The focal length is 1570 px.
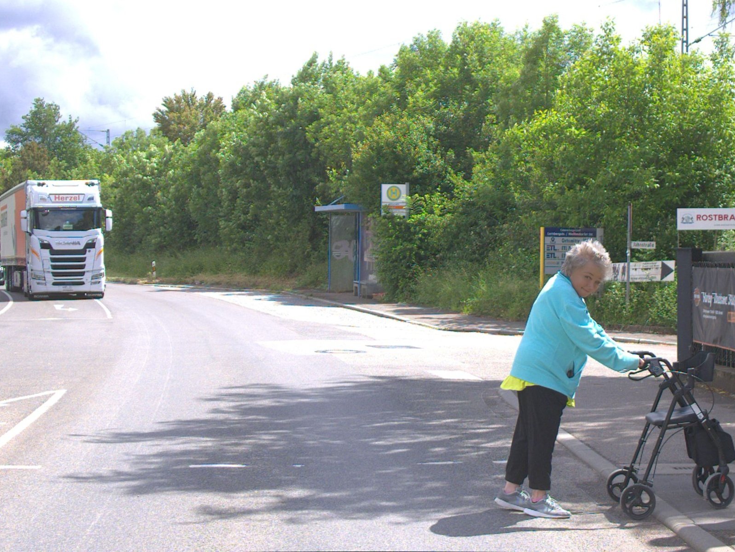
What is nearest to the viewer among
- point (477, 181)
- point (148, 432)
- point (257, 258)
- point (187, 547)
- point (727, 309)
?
point (187, 547)

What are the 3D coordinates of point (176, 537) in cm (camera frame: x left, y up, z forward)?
(101, -138, 833)

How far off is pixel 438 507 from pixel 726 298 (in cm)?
763

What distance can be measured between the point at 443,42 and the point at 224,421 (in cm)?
3802

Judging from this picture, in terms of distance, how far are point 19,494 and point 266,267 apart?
5822 cm

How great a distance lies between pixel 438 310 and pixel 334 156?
58.2ft

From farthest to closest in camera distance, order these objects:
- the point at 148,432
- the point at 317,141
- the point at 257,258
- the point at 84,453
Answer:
the point at 257,258 > the point at 317,141 > the point at 148,432 > the point at 84,453

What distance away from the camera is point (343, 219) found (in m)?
52.3

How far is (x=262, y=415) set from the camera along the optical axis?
14302 mm

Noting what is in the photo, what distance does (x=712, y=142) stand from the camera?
36449mm

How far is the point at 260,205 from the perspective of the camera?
2792 inches

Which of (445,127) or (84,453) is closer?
(84,453)

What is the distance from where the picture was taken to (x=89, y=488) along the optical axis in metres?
10.1

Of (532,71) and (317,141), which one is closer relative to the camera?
(532,71)

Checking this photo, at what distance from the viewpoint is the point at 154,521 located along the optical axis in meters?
8.76

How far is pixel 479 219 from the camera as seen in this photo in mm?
43603

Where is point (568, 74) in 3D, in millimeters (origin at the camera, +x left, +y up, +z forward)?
(-5201, 5175, 40739)

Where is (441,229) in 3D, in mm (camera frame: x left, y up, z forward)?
(-2108, 1310, 44914)

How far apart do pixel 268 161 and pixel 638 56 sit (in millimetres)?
30401

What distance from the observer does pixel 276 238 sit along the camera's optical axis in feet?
222

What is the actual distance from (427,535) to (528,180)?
106 feet

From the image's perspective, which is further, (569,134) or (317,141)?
(317,141)

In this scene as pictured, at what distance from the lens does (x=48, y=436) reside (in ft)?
41.6
